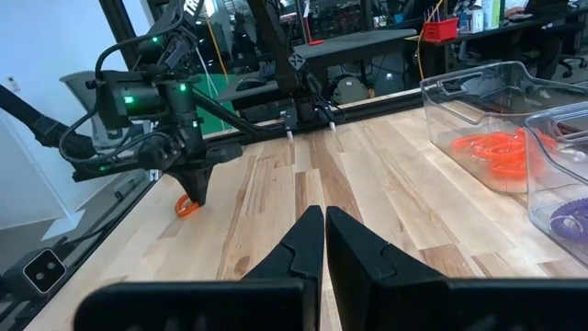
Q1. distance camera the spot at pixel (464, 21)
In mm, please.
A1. 2088 millimeters

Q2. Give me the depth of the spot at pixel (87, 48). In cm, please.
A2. 278.5 centimeters

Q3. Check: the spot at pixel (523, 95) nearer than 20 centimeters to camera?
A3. no

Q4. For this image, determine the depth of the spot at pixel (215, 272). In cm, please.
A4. 34.9 centimeters

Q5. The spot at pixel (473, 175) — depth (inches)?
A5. 16.3 inches

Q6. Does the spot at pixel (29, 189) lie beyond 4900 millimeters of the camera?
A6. no

